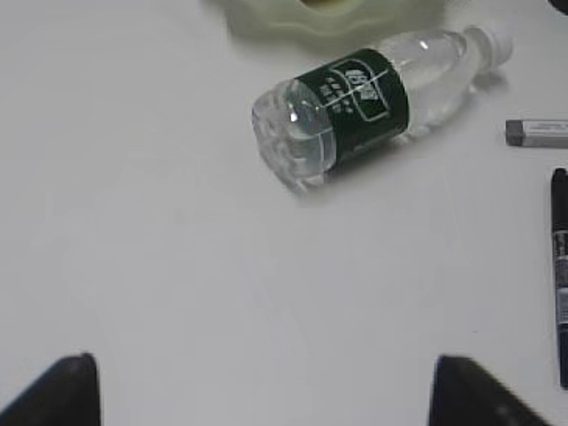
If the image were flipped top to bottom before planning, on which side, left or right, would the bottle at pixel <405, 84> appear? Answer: right
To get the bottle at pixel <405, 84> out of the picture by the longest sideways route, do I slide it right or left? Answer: left
